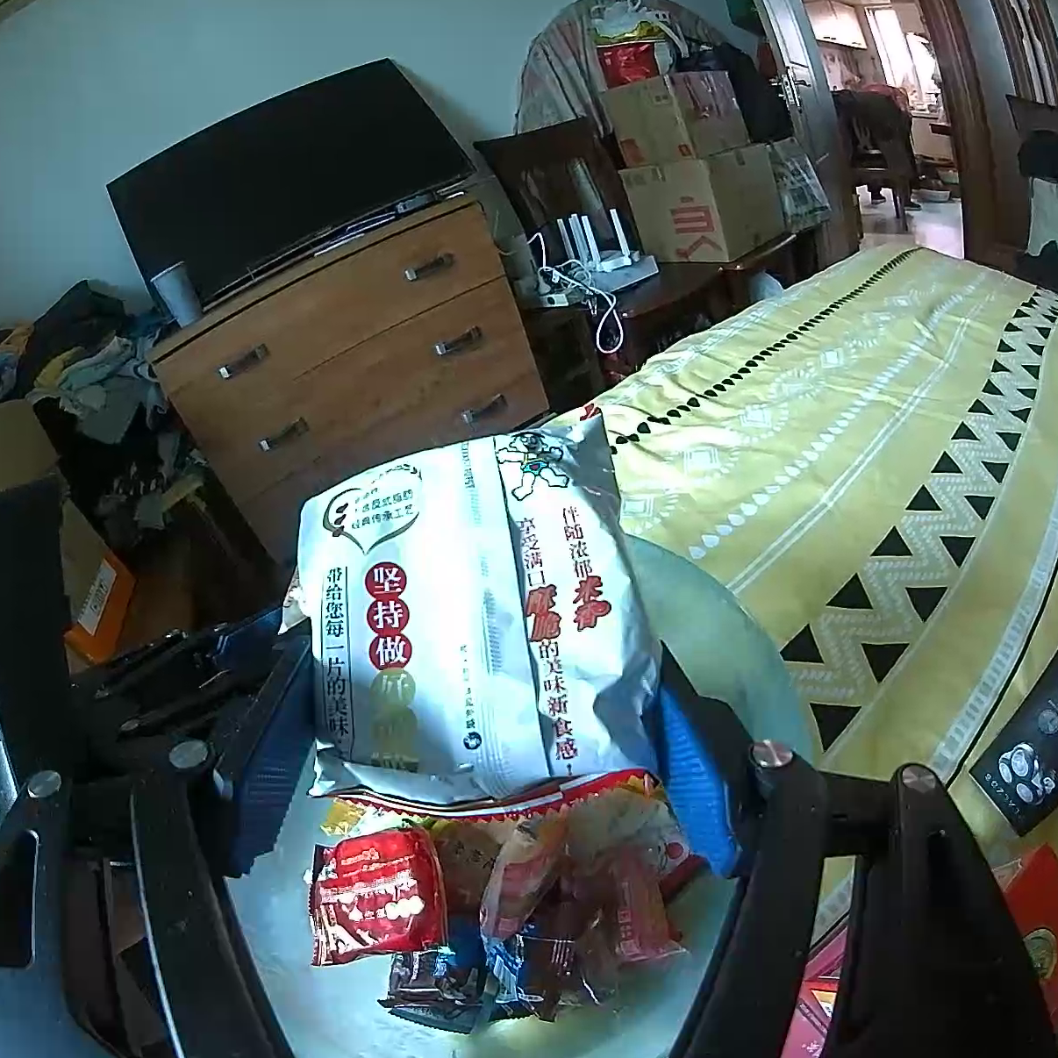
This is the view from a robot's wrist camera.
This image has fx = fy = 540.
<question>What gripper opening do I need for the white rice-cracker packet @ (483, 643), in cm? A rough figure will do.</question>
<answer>To grasp the white rice-cracker packet @ (483, 643), the gripper must open about 6 centimeters.</answer>
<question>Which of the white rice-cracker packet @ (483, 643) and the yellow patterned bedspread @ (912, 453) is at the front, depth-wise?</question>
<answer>From the camera's viewpoint, the closer of the white rice-cracker packet @ (483, 643) and the yellow patterned bedspread @ (912, 453) is the white rice-cracker packet.</answer>
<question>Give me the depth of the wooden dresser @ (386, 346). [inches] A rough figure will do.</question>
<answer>The depth of the wooden dresser @ (386, 346) is 42 inches.</answer>
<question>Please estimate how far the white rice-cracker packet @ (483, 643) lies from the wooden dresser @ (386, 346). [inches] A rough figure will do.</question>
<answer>The real-world distance between the white rice-cracker packet @ (483, 643) and the wooden dresser @ (386, 346) is approximately 42 inches.</answer>
